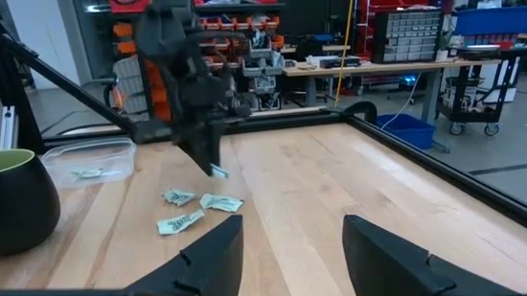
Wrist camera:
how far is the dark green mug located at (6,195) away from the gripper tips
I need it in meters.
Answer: Around 0.352m, I'd say.
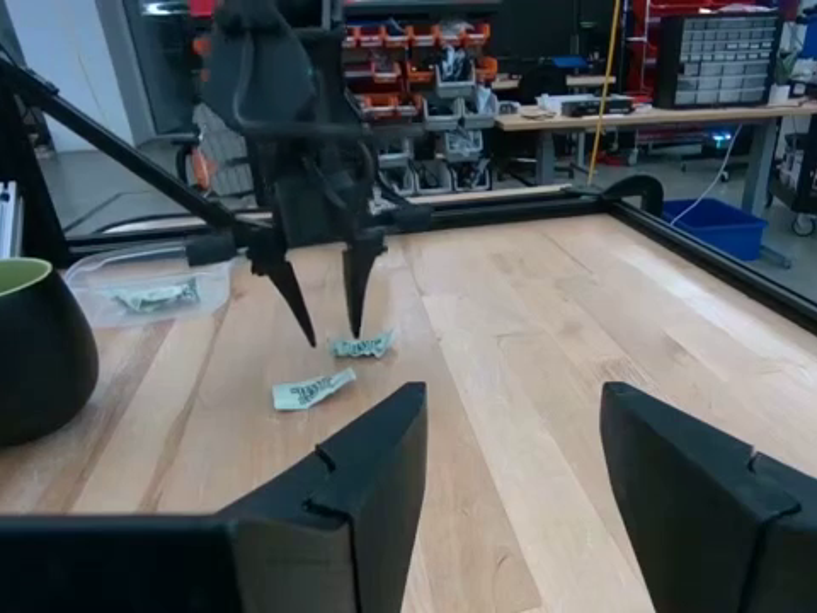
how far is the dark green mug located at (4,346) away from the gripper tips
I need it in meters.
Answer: Around 0.352m, I'd say.
